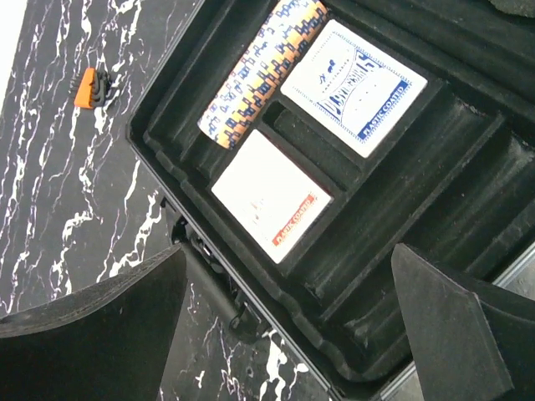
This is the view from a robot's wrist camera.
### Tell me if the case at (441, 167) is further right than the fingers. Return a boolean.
True

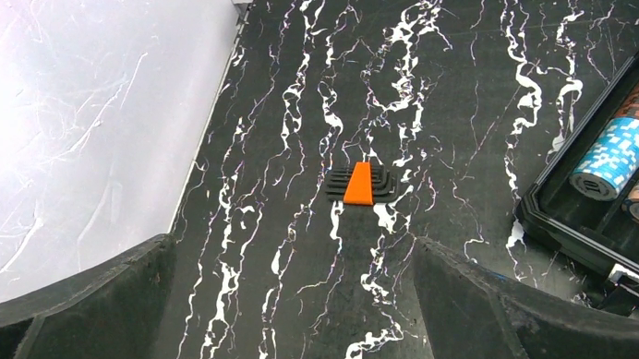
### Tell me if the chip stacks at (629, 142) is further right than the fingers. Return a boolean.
True

